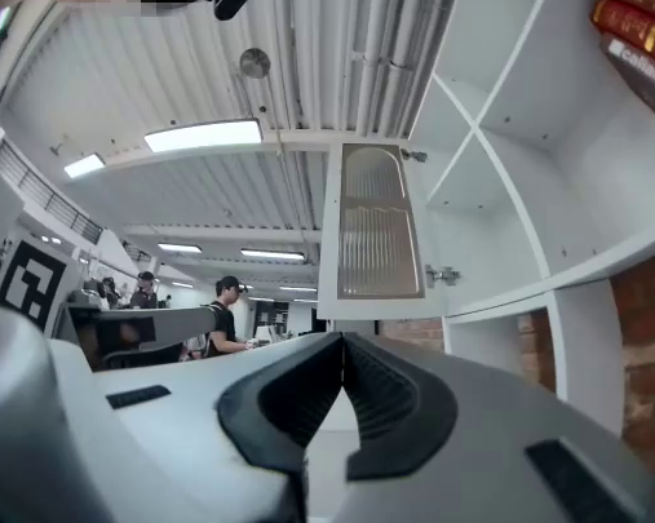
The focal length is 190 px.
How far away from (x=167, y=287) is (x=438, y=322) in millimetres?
6982

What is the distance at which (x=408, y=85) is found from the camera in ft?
2.778

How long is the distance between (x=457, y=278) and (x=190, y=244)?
15.496ft

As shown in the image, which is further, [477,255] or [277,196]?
[277,196]

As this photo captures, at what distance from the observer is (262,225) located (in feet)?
11.337

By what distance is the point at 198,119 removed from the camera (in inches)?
57.19

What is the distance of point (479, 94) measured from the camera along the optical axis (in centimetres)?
32.6

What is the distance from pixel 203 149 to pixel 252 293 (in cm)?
383.6

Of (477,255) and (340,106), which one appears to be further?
(340,106)

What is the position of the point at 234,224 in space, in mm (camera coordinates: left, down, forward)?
(1747, -668, 3435)

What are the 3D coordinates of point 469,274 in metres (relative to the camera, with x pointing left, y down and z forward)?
(-0.373, 0.043, 0.443)

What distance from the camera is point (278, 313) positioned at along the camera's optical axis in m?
4.649

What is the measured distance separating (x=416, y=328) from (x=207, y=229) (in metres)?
3.976

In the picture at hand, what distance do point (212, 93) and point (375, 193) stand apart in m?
1.849

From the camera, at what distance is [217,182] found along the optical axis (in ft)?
7.813

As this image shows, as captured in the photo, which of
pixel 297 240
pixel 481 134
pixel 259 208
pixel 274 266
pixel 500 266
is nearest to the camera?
pixel 481 134

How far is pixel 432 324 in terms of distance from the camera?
1066 millimetres

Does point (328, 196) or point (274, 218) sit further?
point (274, 218)

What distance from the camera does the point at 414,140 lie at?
2.000ft

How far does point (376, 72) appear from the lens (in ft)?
2.640

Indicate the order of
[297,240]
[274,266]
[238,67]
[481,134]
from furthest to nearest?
[274,266] > [297,240] > [238,67] > [481,134]

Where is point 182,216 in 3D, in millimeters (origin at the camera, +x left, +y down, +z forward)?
(2813, -797, 3260)

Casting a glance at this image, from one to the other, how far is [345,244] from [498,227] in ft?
1.537
